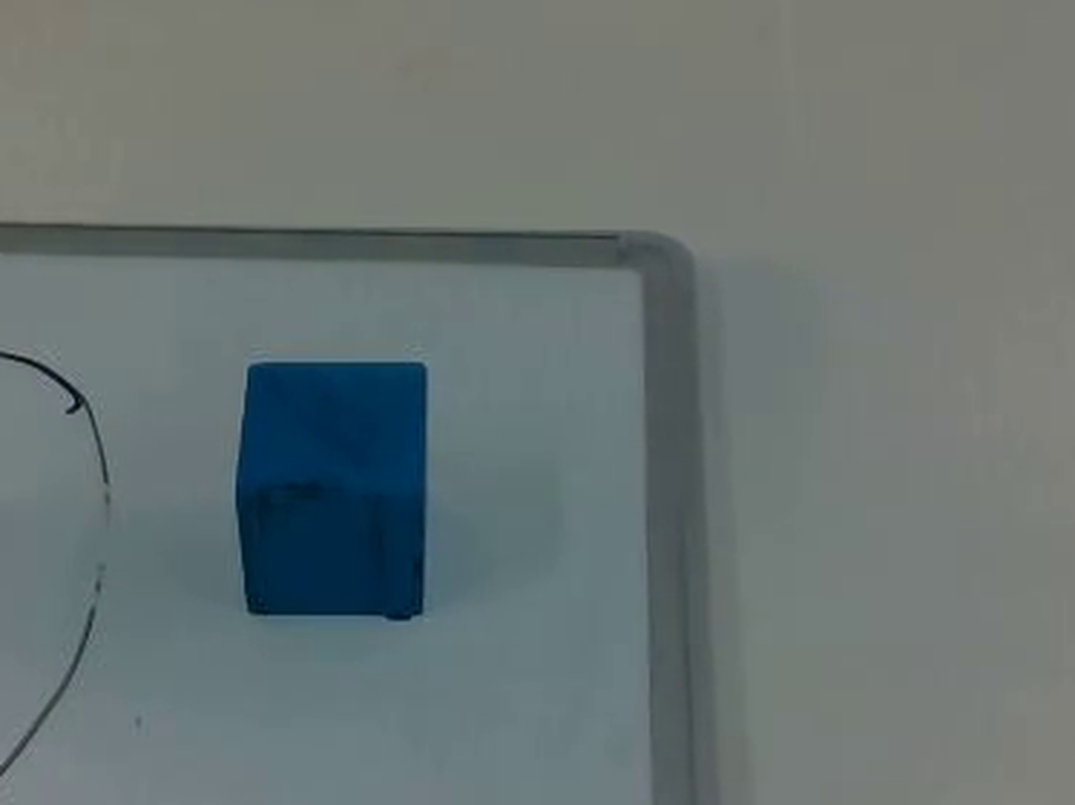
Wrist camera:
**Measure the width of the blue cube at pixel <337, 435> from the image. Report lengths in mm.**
48 mm

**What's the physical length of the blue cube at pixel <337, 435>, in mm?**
68 mm

